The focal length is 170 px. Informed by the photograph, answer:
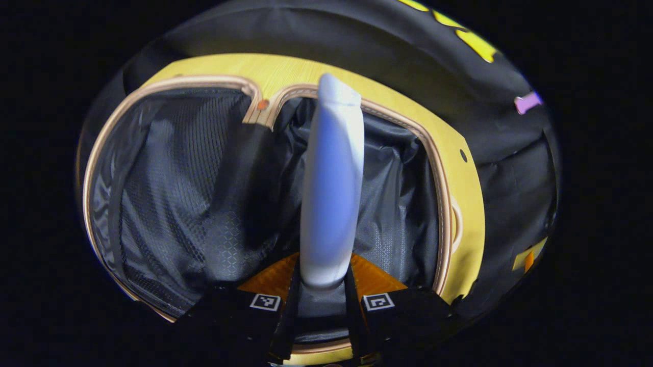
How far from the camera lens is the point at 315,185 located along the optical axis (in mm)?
80

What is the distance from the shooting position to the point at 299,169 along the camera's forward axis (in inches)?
6.54

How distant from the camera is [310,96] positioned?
150mm

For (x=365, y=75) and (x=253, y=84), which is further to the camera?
(x=365, y=75)

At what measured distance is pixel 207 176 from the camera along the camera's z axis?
0.334ft

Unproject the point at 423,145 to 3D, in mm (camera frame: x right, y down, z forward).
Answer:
(138, -65, 192)

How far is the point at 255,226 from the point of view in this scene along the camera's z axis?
0.364 ft

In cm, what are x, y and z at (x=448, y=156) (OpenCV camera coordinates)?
(33.0, -8.9, 33.7)

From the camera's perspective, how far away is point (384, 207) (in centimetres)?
19.3

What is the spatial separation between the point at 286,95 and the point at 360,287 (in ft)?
0.617

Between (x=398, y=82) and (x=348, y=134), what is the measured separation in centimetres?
40.4

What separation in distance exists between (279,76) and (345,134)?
25.8 cm

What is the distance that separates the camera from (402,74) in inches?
10.87

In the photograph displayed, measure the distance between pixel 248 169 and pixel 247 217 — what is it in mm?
39

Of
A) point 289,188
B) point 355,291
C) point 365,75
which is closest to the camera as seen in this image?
point 355,291

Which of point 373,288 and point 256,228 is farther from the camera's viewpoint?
point 256,228

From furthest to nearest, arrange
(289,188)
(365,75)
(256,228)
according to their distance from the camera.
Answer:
1. (365,75)
2. (289,188)
3. (256,228)

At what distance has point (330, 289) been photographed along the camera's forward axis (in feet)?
0.320

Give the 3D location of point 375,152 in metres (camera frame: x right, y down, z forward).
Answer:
(0.072, -0.054, 0.220)

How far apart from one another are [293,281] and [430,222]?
166mm

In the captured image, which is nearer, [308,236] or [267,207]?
[308,236]

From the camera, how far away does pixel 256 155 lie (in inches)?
4.27
